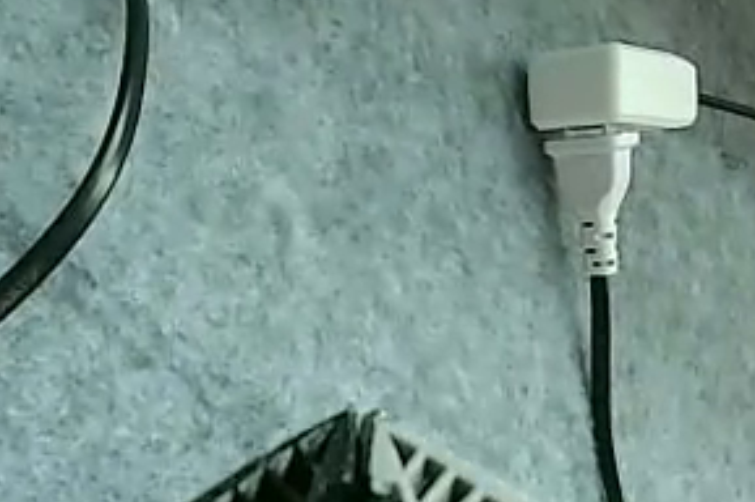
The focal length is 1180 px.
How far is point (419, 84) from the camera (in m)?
0.294
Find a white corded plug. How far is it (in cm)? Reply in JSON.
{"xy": [594, 98], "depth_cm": 30.7}
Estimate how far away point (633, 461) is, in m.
0.338
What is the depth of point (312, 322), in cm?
25.7
